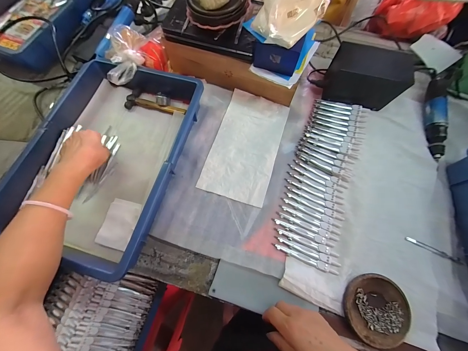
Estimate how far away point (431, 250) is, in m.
0.40
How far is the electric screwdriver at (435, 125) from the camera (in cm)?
49.6
